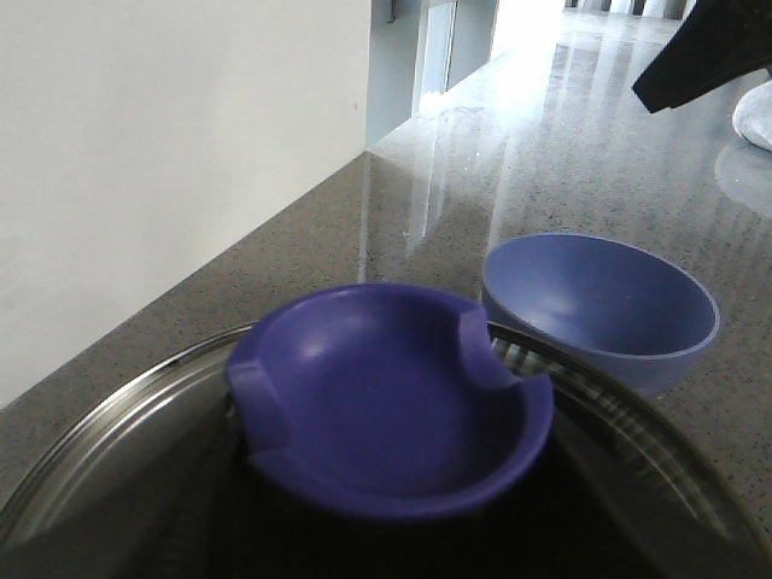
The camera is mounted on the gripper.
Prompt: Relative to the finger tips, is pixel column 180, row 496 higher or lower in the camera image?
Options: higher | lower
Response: lower

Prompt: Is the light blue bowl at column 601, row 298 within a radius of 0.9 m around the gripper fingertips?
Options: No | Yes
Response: Yes

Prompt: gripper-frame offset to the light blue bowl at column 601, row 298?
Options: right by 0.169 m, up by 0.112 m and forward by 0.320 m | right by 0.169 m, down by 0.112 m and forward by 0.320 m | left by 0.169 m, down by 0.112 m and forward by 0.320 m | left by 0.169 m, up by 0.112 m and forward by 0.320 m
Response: right by 0.169 m, down by 0.112 m and forward by 0.320 m

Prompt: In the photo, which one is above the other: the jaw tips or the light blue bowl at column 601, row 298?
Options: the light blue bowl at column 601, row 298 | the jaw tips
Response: the light blue bowl at column 601, row 298

